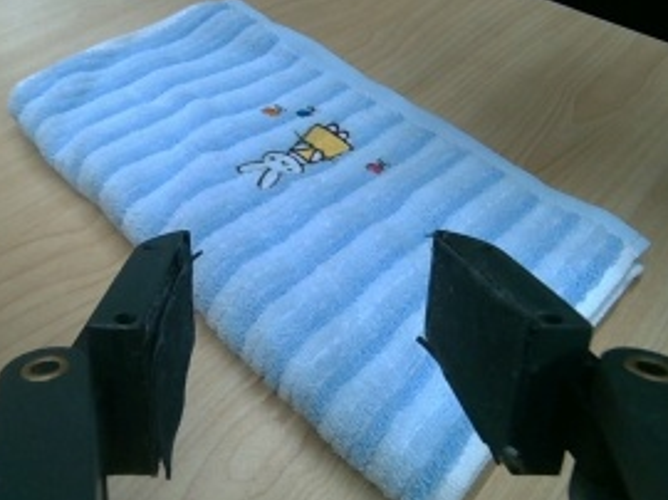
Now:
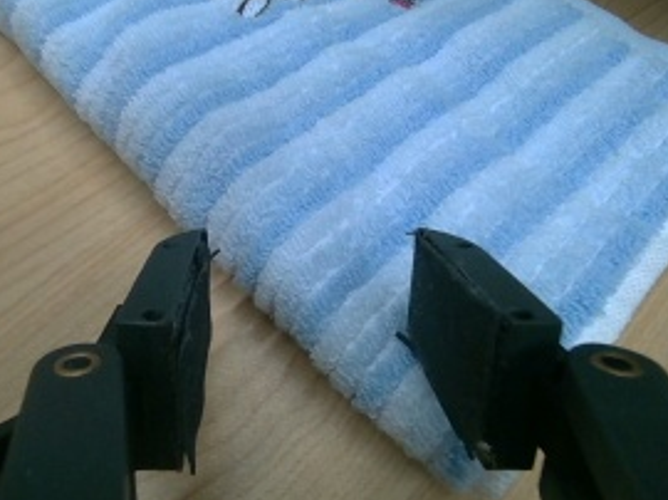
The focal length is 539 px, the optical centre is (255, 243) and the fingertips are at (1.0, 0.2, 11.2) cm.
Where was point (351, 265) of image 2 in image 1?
[340, 368]
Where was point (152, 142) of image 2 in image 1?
[204, 286]
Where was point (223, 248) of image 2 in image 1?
[255, 359]
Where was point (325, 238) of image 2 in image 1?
[323, 350]
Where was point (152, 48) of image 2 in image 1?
[201, 218]
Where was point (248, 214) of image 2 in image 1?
[272, 335]
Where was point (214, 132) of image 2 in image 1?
[246, 279]
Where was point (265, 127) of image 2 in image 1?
[282, 273]
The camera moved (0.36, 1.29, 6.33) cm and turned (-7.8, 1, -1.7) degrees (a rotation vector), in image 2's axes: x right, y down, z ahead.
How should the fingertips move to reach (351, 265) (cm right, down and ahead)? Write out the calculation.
In image 1: (340, 368)
Lens distortion: small
Without the rotation = (340, 368) rotated by (7.8, -1, 1.7) degrees = (326, 295)
Shift in y = 295 − 265 = 30 px
Pixels from centre = 295 − 243 = 52 px
Depth = (focal length × move down − pixels from centre × move ahead) ÷ shift = (539 × 1.29 − 52 × 6.33) ÷ 30 = (695.31 − 329.16) ÷ 30 = 366.15 ÷ 30 = 12.2 cm
Right of the camera = (x − centre x) × depth ÷ focal length = (351 − 255) × 12.2 ÷ 539 = 2.2 cm
Down from the camera = (y − centre y) × depth ÷ focal length = (265 − 243) × 12.2 ÷ 539 = 0.5 cm
Offset = (right, down, depth) − fingertips = (2.2, 0.5, 12.2) − (1.0, 0.2, 11.2) = (1.2, 0.3, 1.0) cm
Is that point where the fingertips would close? maybe
